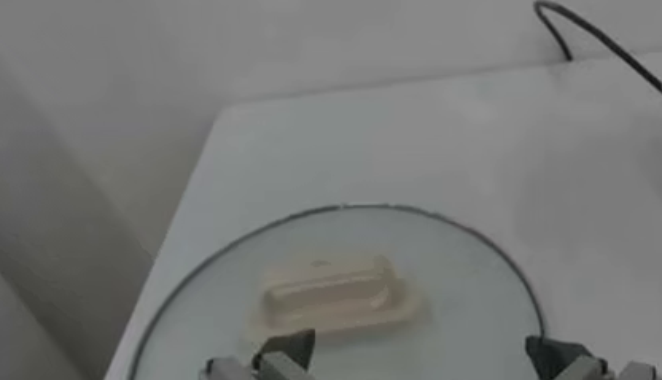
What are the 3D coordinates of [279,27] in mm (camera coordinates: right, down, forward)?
(-57, -183, 615)

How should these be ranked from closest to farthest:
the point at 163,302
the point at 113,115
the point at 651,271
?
the point at 651,271 < the point at 163,302 < the point at 113,115

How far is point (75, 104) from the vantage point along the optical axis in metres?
0.656

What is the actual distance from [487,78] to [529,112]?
3.89 inches

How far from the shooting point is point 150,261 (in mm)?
786

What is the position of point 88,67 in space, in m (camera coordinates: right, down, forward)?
(-0.272, -0.137, 0.633)

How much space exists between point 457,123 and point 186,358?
34.9 centimetres

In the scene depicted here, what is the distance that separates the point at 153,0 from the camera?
0.596m

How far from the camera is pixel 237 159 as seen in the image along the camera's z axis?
559 mm

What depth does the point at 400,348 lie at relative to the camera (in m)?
0.325

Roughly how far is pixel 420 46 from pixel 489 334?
1.320ft

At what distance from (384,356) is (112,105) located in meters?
0.488

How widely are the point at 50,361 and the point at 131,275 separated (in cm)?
15.6

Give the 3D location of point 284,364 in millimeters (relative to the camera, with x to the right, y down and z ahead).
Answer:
(-16, 61, 182)

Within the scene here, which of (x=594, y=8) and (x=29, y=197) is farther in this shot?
(x=29, y=197)

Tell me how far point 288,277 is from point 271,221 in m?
0.143

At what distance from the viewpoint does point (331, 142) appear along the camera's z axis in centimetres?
55.6

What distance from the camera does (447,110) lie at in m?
0.570

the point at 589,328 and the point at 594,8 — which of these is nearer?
the point at 589,328

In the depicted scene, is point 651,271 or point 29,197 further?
point 29,197

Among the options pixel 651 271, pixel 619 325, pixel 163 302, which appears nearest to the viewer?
pixel 619 325

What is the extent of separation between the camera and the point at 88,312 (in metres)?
0.840

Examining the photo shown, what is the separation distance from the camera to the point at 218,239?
0.456 metres
